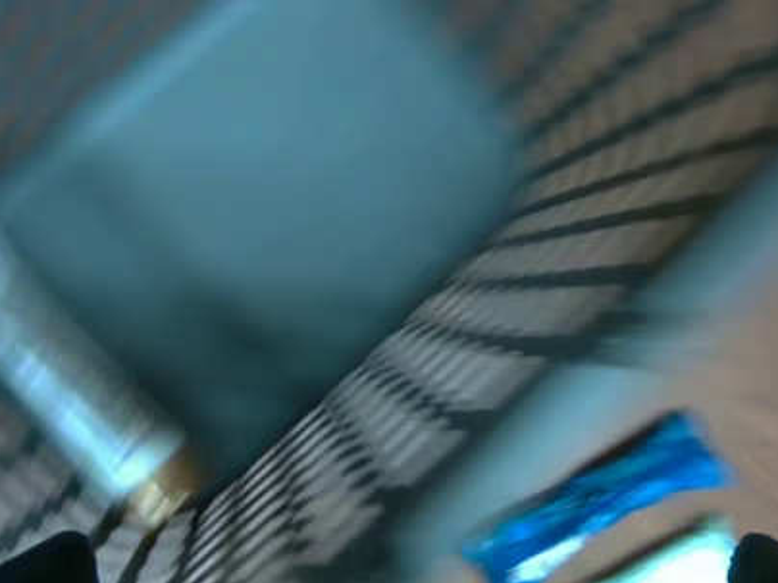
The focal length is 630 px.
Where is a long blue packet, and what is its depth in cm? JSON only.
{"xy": [663, 462], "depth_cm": 45.3}
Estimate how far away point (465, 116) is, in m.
0.419
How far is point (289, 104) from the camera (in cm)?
40.2
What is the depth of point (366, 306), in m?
0.411
